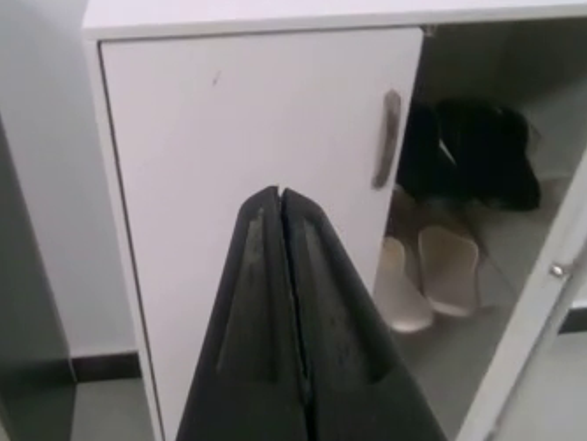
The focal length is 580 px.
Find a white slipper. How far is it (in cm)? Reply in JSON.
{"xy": [449, 250], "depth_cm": 76.4}
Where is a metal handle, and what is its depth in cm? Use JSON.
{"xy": [394, 104], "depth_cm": 43.2}
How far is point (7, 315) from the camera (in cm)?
68.0
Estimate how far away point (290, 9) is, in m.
0.398
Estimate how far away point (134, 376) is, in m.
1.031
